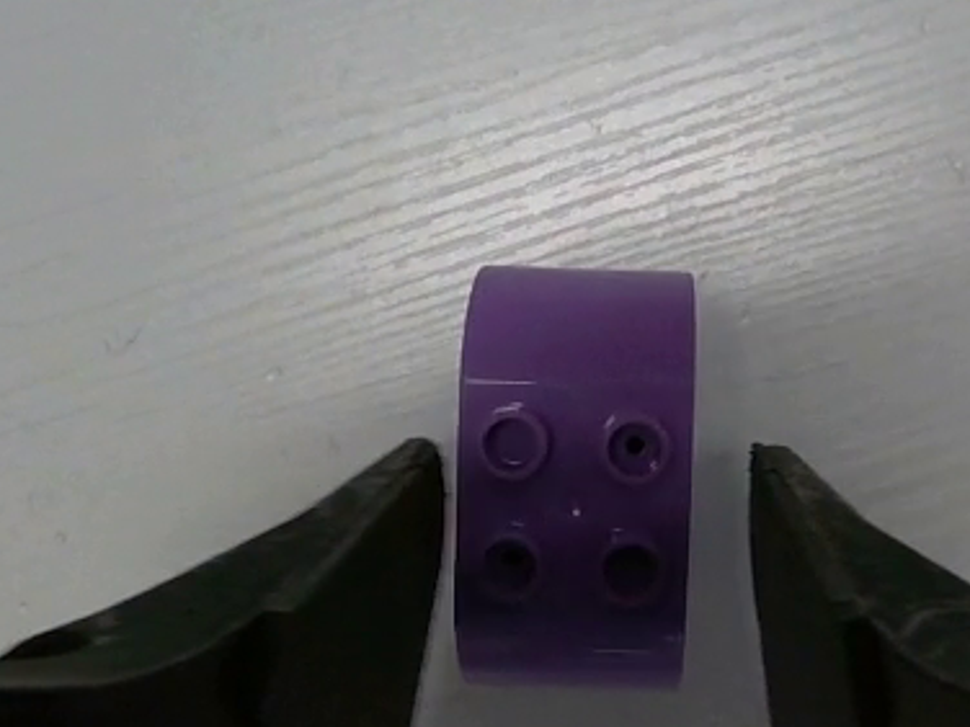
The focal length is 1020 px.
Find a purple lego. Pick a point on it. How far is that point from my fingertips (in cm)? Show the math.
Where the fingertips would meet: at (594, 466), depth ≈ 14.9 cm
Purple lego: at (579, 357), depth ≈ 13.5 cm
Ahead = object depth - fingertip depth = 13.5 - 14.9 = -1.4 cm
Right of the fingertips ≈ -0.2 cm
Down from the fingertips ≈ -1.6 cm
Straight-line distance = √(ahead² + right² + down²) = √((-1.4)² + (-0.2)² + (-1.6)²) = 2.1 cm
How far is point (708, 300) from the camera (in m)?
0.173
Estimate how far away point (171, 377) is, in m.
0.175
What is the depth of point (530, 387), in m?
0.134
